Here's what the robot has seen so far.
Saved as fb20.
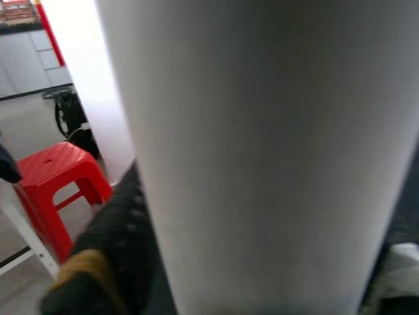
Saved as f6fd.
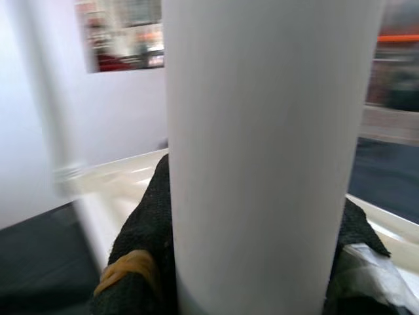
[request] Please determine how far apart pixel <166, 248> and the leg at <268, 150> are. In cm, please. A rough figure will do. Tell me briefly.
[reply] roughly 3cm
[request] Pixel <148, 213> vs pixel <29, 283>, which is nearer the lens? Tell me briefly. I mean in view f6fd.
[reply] Going with pixel <148, 213>.
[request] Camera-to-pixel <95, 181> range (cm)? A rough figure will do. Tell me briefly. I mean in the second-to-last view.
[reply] Depth: 96cm.
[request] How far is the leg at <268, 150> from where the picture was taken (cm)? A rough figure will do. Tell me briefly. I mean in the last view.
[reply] The leg at <268, 150> sits about 5cm away.
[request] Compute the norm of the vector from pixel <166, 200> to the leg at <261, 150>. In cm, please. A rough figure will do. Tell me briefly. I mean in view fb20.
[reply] Roughly 2cm.
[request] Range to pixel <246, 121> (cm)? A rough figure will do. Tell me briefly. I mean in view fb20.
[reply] About 4cm.
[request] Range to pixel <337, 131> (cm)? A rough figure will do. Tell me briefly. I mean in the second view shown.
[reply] Depth: 5cm.
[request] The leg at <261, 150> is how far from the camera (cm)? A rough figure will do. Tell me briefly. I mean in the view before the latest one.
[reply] I'd estimate 4cm.
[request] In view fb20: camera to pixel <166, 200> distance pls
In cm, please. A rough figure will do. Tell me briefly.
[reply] That's 5cm.
